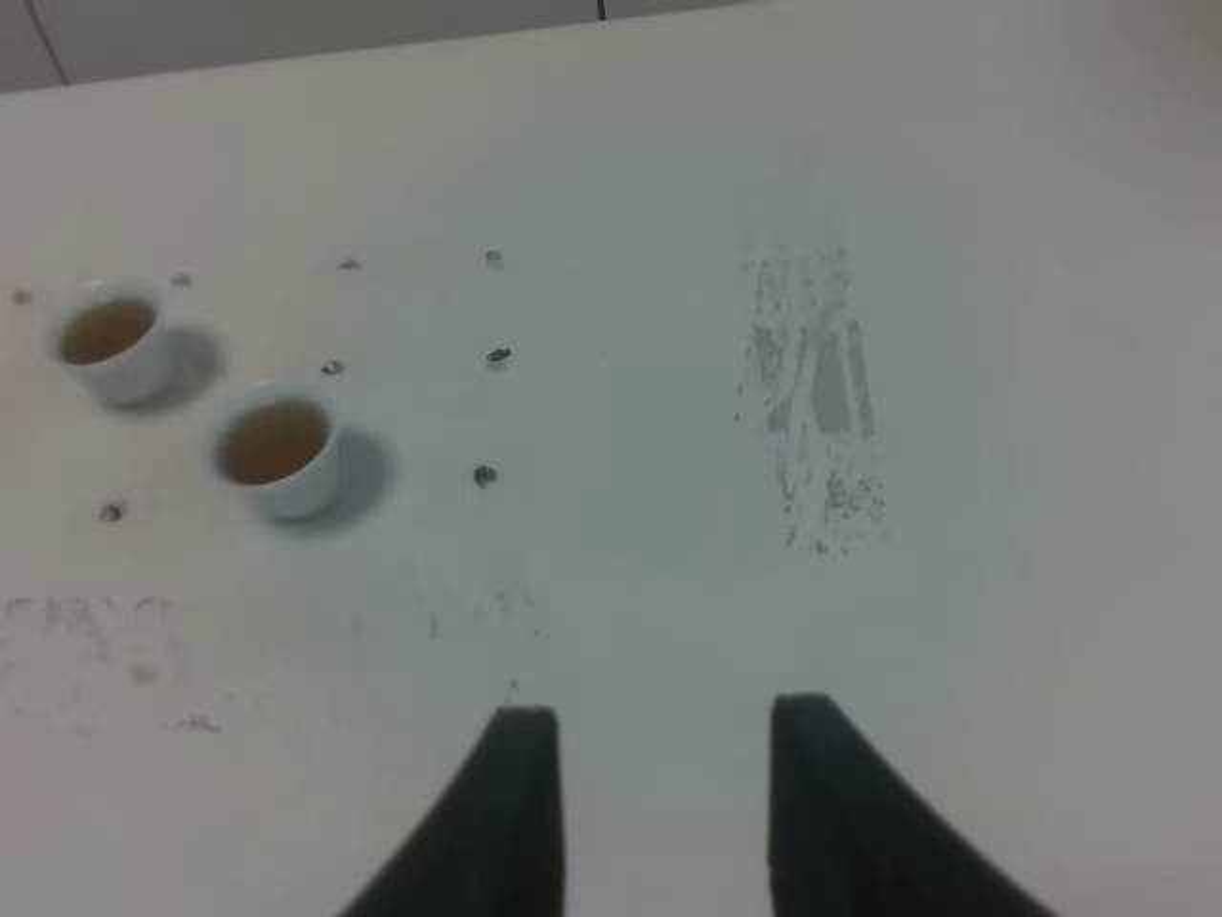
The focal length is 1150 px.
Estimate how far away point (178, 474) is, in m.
0.499
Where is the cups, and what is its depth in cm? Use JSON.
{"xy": [115, 342], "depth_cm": 51.2}
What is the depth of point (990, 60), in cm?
61.6
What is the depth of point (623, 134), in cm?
61.6
